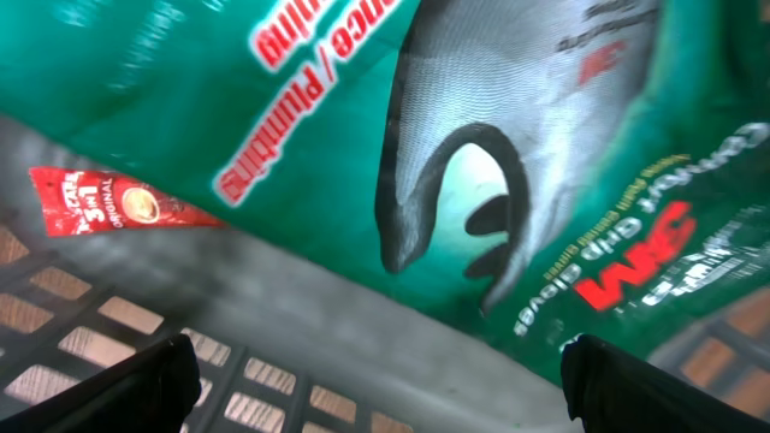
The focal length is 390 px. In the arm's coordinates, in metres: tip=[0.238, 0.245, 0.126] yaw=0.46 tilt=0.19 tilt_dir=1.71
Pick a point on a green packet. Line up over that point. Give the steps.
Green packet: at (498, 152)
Going straight down, the gripper lands at: (378, 307)
Gap right in the picture ≈ 0.030 m
Gap up in the picture ≈ 0.048 m
Picture right, in the arm's axes = (cos(yaw), sin(yaw)) = (cos(0.46), sin(0.46)) = (0.896, 0.444)
Picture up, in the arm's axes = (-sin(yaw), cos(yaw)) = (-0.444, 0.896)
Move = gap right × picture right + gap up × picture up = 0.030 × (0.896, 0.444) + 0.048 × (-0.444, 0.896) = (0.006, 0.056) m
Target = tip + move = (0.238, 0.245) + (0.006, 0.056) = (0.244, 0.301) m
Distance to move = √(0.006² + 0.056²) = 0.056 m
Already lined up (within 0.02 m)? 0.056 ≥ 0.02, so no
